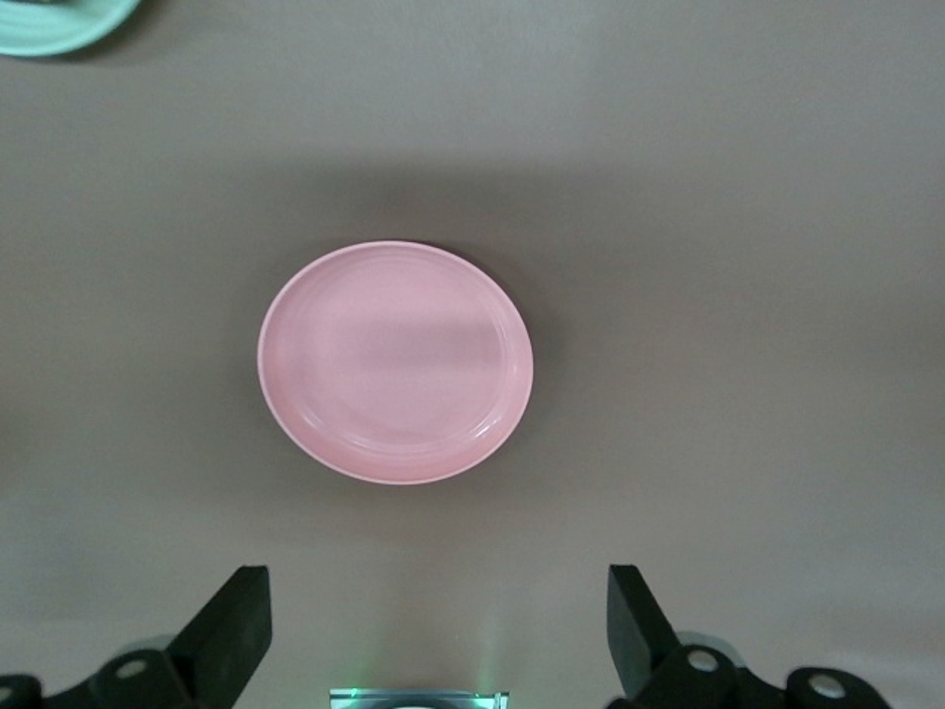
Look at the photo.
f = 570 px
Query: wrist camera vertical offset from the gripper axis to the blue plate @ (x=61, y=25)
Measure in mm. A rough figure will do. Return JSON. Count down as positive.
Result: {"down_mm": -241}
Query: wrist camera vertical offset from the gripper axis to the pink plate @ (x=394, y=350)
Measure in mm. A rough figure will do. Return JSON. Count down as positive.
Result: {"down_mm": -46}
Query: State the lateral offset of the blue plate @ (x=61, y=25) with respect to the gripper tips. Measure in mm. A rough figure will do. Return JSON. Positive means right.
Result: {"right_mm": -232}
Query: What is the projected distance from the fingertips to the blue plate @ (x=61, y=25) along the approach direction, in mm? A rough figure will do. Return JSON.
Result: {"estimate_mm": 188}
